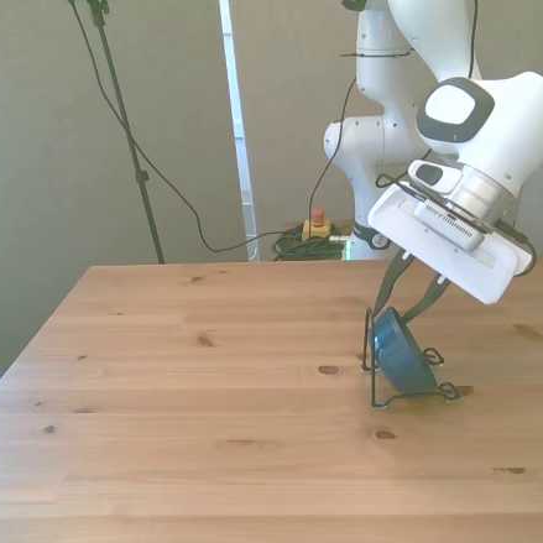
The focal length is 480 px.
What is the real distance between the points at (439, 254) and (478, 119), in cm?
16.5
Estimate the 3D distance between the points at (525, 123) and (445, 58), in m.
0.250
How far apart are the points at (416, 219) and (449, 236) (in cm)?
4.7
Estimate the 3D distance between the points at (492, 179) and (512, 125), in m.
0.063
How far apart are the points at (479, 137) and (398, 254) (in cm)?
16.9
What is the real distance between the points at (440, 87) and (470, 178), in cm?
13.4
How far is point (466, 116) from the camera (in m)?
0.577
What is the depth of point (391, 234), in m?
0.632
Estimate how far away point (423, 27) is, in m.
0.703
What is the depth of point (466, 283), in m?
0.600
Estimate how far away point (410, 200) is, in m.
0.624
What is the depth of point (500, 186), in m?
0.581
